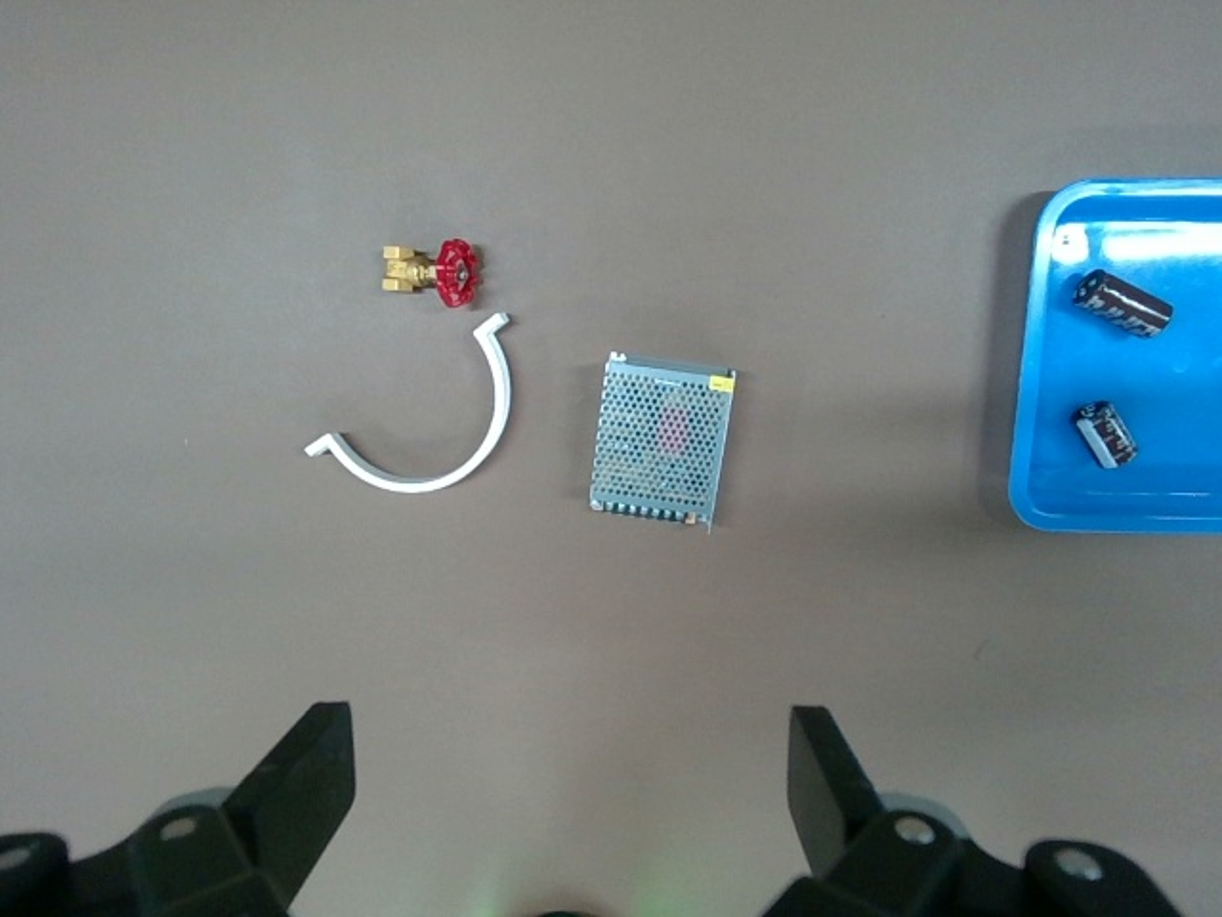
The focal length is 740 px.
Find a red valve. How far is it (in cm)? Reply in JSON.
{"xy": [455, 258], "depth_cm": 55.4}
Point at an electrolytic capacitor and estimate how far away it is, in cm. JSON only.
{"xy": [1100, 295], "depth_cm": 54.8}
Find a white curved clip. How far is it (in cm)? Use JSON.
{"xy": [333, 444], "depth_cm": 60.3}
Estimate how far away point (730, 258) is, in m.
0.582
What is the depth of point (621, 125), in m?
0.567
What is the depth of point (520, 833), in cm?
68.7
